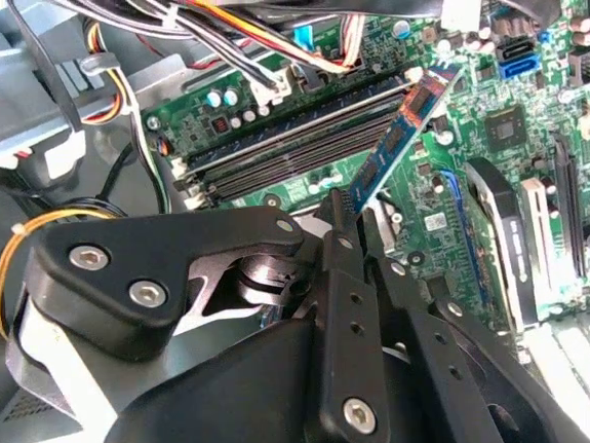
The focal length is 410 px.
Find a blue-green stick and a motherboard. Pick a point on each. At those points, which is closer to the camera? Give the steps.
Blue-green stick: at (404, 127), depth ≈ 15.2 cm
Motherboard: at (502, 113), depth ≈ 22.8 cm
Comparison: 15.2 < 22.8
Closer: blue-green stick
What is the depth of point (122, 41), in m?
0.230
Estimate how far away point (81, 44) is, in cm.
19.5
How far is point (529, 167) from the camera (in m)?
0.243
